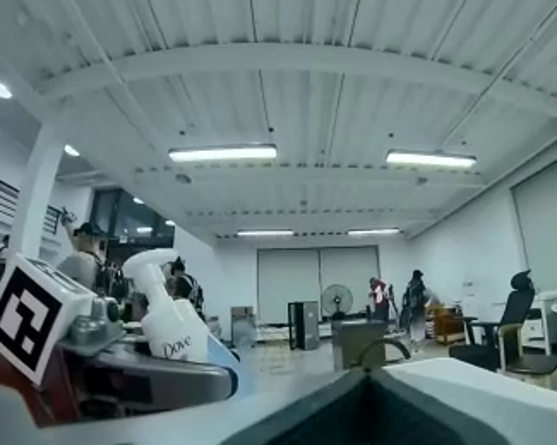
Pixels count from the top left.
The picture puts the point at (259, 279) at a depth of 20.5 feet.
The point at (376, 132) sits 9.2 feet from the camera.
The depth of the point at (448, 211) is 14.5 feet.
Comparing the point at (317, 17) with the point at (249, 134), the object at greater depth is the point at (249, 134).
